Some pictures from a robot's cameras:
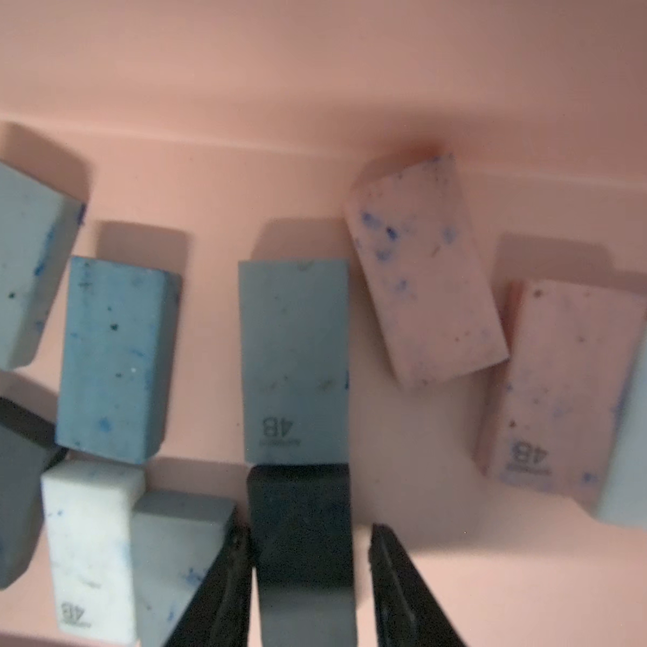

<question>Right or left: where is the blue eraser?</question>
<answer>left</answer>
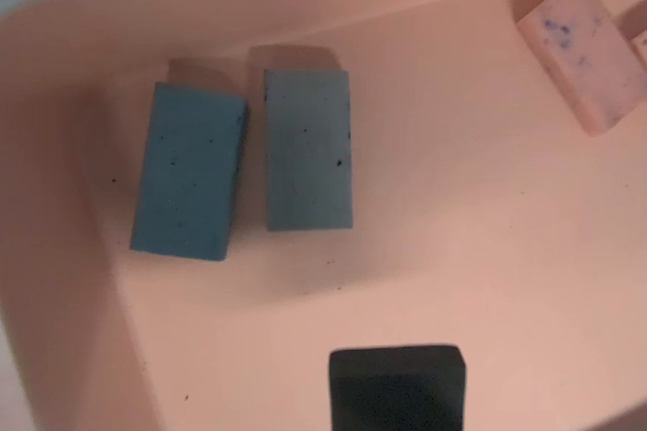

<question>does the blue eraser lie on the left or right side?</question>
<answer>left</answer>
